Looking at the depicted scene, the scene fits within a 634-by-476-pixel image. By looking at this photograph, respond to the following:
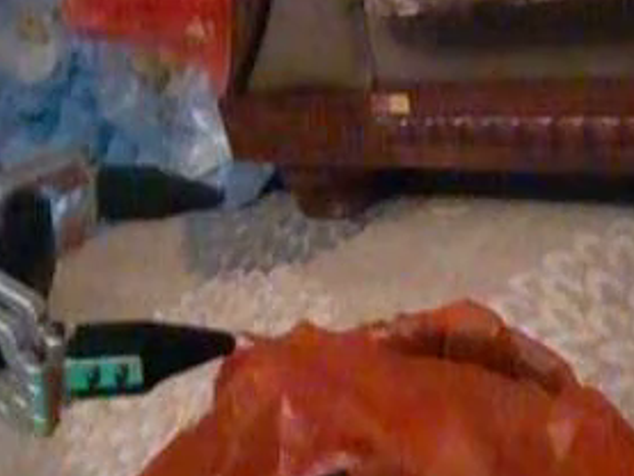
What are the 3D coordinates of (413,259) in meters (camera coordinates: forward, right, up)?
(1.001, 0.131, -0.022)

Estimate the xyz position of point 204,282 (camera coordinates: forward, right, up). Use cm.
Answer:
(112.0, -15.2, -4.8)

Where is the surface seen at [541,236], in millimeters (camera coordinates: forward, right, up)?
(939, 292, 1)

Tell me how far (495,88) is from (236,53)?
0.38 metres

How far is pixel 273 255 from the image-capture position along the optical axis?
3.681 ft

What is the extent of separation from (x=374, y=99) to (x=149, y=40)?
1.358 feet

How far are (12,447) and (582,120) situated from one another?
71.6cm

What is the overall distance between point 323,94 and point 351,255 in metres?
0.17

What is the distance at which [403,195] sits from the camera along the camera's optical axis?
1.13 metres

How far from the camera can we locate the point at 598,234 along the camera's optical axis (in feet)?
2.96

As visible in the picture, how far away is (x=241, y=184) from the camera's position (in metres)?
1.23

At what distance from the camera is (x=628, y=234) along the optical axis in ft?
2.89

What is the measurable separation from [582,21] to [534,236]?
0.778 ft

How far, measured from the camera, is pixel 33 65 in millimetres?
1303

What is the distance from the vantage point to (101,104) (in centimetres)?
133.2

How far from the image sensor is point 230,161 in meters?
1.21

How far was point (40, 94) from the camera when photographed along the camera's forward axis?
1329mm

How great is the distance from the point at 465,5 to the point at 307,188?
1.399 ft
